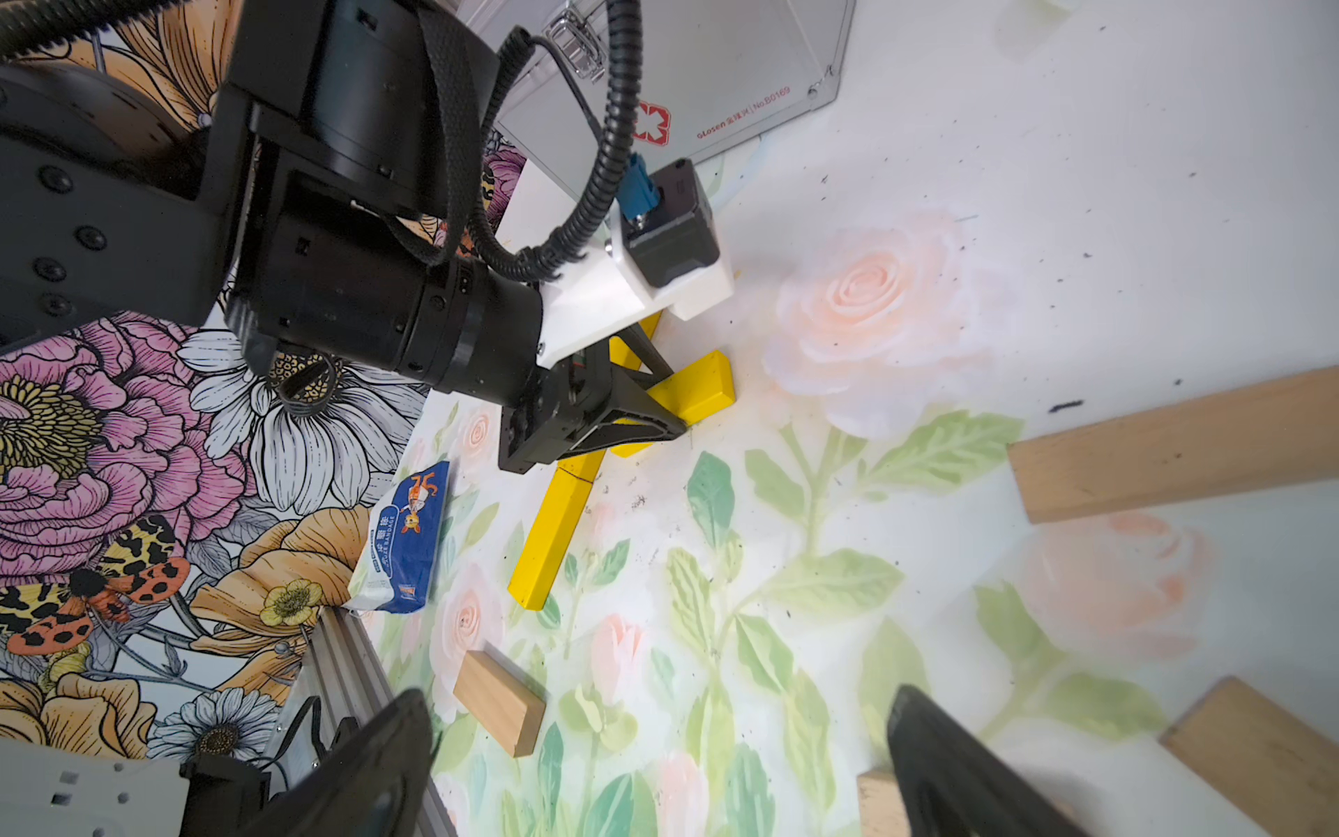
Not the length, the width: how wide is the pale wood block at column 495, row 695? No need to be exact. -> I'd put it at 4cm.
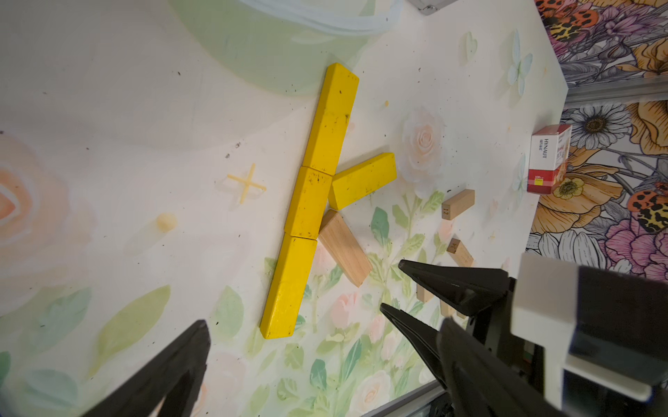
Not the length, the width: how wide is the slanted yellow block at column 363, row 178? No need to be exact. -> I'd put it at 3cm.
